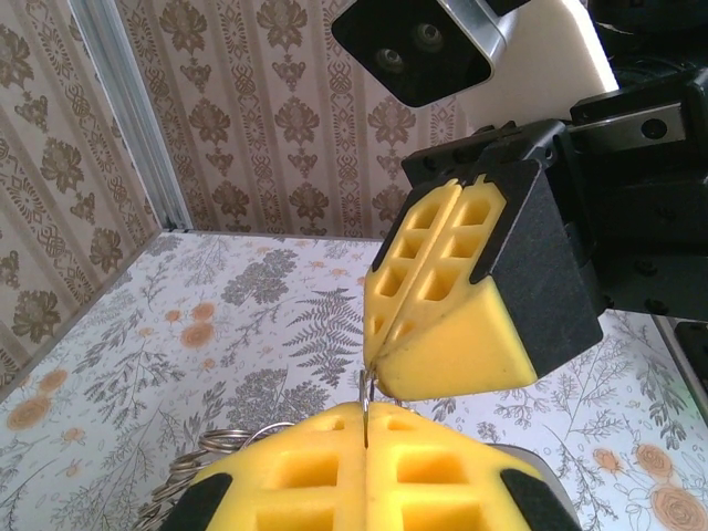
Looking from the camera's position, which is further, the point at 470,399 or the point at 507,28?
the point at 470,399

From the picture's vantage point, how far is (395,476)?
6.4cm

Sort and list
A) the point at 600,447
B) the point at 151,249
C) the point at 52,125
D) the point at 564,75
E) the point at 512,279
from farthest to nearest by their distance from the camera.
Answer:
1. the point at 151,249
2. the point at 52,125
3. the point at 600,447
4. the point at 564,75
5. the point at 512,279

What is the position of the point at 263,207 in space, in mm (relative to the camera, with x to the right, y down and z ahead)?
(-162, -102, 745)

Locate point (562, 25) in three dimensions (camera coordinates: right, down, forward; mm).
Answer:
(58, -68, 120)

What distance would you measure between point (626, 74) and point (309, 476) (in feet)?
0.543

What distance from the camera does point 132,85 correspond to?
2.079ft

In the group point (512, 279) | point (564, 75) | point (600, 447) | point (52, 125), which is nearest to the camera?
point (512, 279)

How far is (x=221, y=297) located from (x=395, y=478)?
0.547 metres

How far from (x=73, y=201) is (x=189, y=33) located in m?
0.280

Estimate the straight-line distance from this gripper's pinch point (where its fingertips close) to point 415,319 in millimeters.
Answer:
32

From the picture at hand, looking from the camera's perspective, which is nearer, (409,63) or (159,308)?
(409,63)

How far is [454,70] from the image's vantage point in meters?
0.128

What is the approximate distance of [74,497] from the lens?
0.375 meters

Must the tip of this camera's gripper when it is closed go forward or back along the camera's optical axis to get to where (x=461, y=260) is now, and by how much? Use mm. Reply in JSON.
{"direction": "forward", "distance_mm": 20}

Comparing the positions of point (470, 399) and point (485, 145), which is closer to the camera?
point (485, 145)

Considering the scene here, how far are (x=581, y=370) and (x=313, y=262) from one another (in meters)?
0.363

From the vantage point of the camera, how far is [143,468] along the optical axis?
1.282 feet

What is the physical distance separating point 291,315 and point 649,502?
0.394 m

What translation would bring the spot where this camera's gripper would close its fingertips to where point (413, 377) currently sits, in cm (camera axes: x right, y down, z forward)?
(1.3, -0.5, 2.1)

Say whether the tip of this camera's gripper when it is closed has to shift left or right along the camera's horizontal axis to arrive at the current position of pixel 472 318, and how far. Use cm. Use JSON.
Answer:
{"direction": "right", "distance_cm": 2.6}

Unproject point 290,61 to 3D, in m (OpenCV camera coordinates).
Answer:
(-0.092, -0.281, 0.588)

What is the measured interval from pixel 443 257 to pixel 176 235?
0.673m

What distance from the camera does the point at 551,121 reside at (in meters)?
0.126

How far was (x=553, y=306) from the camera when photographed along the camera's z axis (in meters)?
0.117

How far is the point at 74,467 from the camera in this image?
396 millimetres

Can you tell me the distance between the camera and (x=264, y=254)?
0.646 metres
